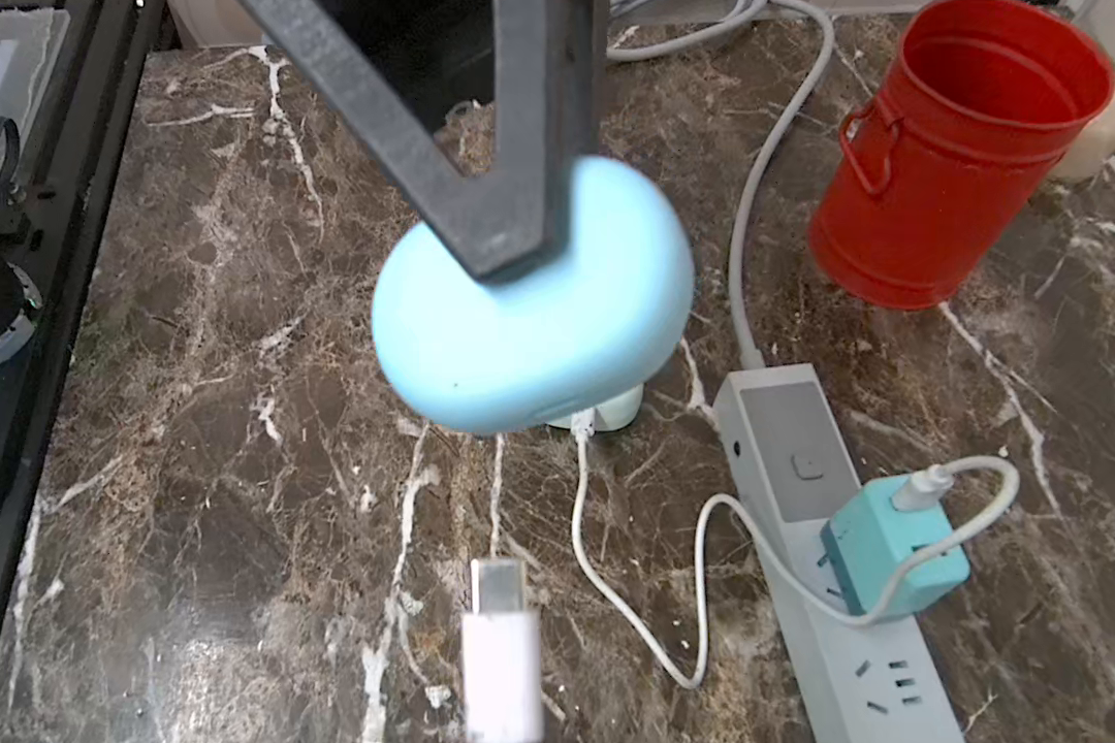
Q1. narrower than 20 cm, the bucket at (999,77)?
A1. Yes.

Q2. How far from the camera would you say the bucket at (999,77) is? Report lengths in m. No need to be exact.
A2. Roughly 0.36 m.

